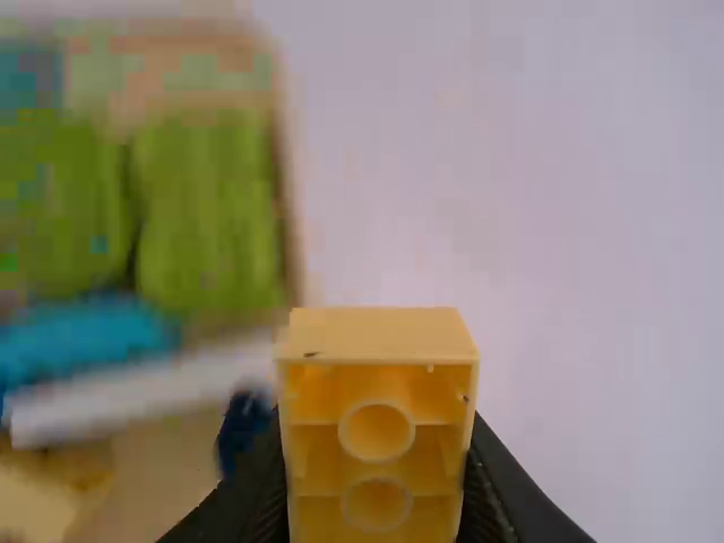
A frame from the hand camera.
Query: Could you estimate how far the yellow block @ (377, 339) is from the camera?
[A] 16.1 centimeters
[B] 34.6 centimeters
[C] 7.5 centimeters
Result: C
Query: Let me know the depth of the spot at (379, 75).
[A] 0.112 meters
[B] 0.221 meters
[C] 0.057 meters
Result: B
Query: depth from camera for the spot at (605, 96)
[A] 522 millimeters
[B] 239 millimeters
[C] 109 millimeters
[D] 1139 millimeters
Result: B
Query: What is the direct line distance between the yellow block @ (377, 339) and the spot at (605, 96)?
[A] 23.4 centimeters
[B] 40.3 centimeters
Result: A
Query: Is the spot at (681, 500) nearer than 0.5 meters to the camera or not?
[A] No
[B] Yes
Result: B
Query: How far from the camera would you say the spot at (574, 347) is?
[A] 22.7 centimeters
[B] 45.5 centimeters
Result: A
